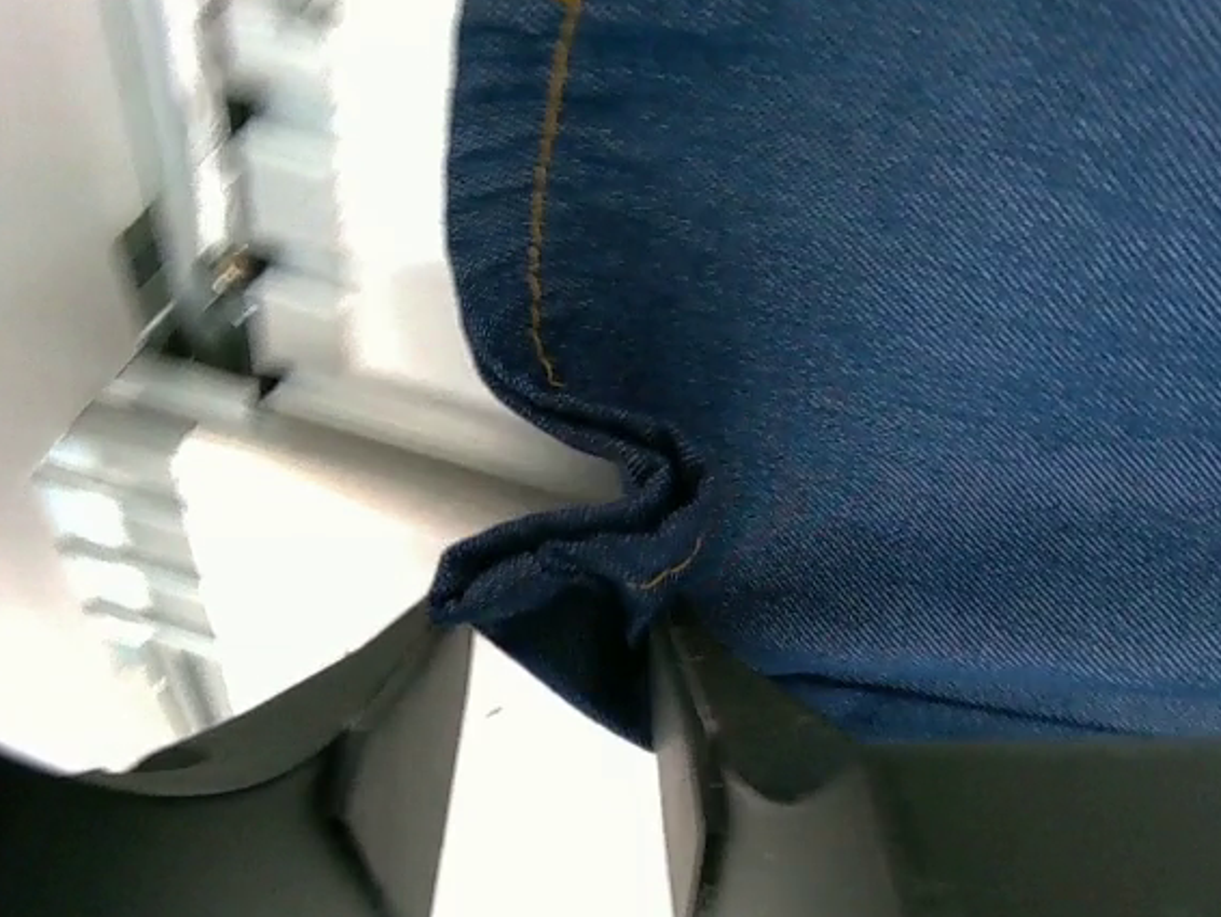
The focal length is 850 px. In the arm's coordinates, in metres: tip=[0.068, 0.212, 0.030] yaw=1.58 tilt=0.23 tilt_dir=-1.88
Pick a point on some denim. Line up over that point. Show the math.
Denim: pixel (900, 277)
Spot straight below the gripper: (555, 606)
Gap right in the image ~ 0.044 m
Gap up in the image ~ 0.060 m
Image right, in the arm's axes = (cos(yaw), sin(yaw)) = (cos(1.58), sin(1.58)) = (-0.009, 1.000)
Image up, in the arm's axes = (-sin(yaw), cos(yaw)) = (-1.000, -0.009)
Move = gap right * image right + gap up * image up = 0.044 * (-0.009, 1.000) + 0.060 * (-1.000, -0.009) = (-0.060, 0.043) m
Goal = tip + move = (0.068, 0.212) + (-0.060, 0.043) = (0.008, 0.255) m
Length of the move = sqrt((-0.060)**2 + 0.043**2) = 0.074 m
Lined up already (within 0.02 m)? 0.074 >= 0.02, so no
